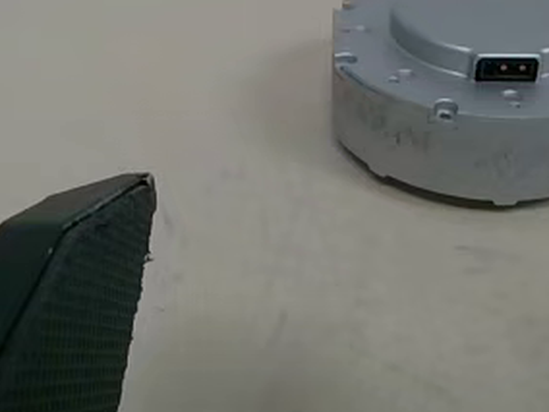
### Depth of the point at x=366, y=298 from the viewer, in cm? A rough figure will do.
approximately 17 cm

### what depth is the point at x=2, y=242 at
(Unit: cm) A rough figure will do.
approximately 8 cm

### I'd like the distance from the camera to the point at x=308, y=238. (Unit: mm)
approximately 182 mm

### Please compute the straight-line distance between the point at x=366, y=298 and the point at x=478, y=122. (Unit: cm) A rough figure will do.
approximately 5 cm

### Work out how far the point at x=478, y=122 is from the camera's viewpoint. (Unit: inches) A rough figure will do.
approximately 7 in

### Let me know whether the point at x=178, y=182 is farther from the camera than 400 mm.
no

